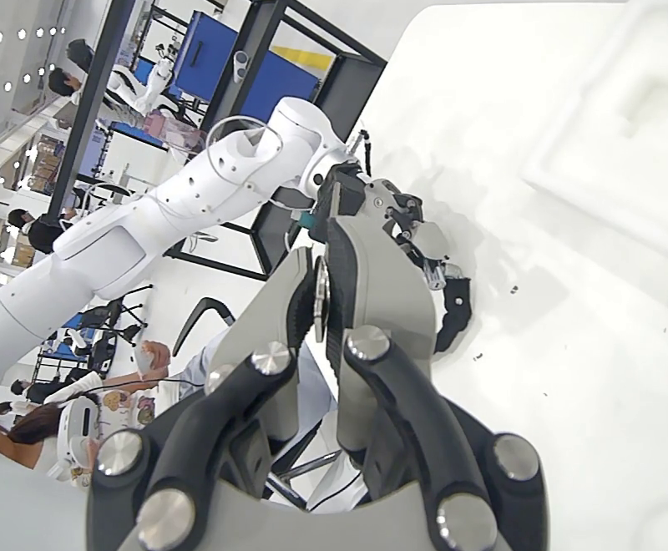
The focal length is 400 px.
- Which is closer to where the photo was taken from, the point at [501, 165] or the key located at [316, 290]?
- the key located at [316, 290]
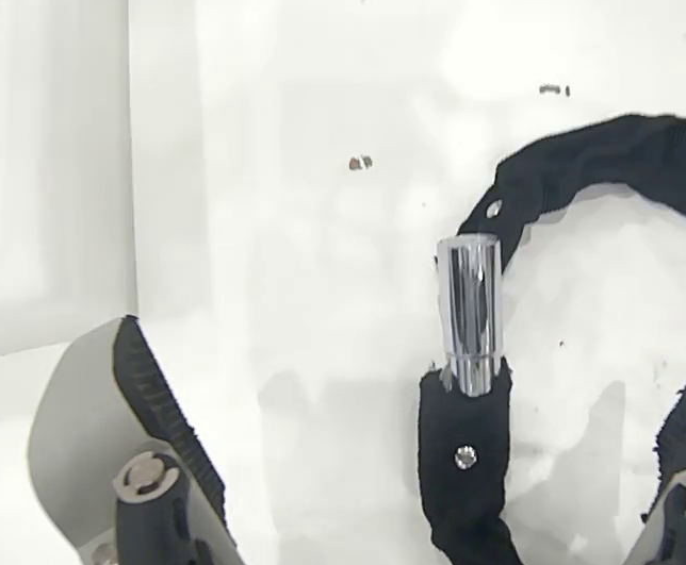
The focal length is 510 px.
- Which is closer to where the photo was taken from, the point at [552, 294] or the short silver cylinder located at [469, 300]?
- the short silver cylinder located at [469, 300]
